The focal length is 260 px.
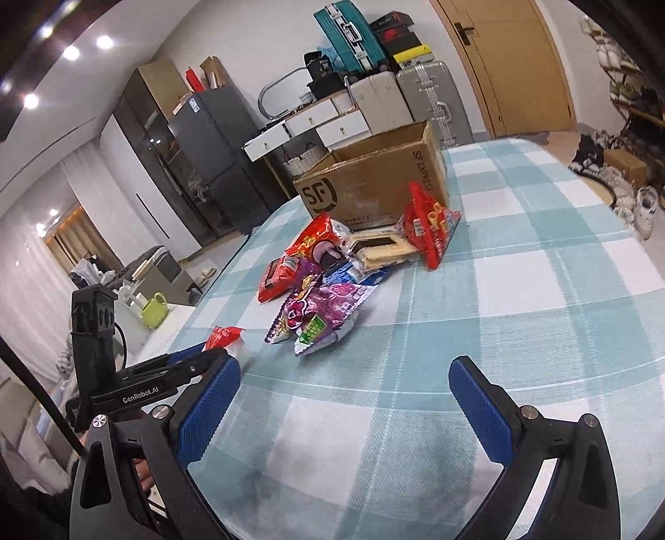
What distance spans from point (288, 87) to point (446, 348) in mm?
2442

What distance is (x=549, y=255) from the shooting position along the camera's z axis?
7.24 inches

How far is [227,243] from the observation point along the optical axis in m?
2.65

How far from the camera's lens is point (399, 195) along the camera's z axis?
30.0 centimetres

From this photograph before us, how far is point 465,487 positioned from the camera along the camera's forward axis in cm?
10.0

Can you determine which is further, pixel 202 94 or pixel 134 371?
pixel 202 94

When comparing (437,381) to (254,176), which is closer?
(437,381)

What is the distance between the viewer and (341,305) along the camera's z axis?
21.5 centimetres

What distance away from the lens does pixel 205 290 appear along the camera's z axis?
1926 mm

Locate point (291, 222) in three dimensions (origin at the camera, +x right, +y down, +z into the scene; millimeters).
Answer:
(-120, -150, 561)

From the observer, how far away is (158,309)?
0.83 m

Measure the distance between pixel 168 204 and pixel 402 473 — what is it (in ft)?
11.09

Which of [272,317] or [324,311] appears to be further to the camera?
[272,317]

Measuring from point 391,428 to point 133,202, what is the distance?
3986 mm

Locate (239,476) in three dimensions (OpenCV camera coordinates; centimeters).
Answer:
(-9.1, 16.4, 16.2)

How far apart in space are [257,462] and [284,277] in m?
0.23

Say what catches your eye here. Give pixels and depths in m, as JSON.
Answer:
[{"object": "dark fridge", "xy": [216, 141], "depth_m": 1.740}]

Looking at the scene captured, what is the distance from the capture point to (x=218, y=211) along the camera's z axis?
2.42 meters
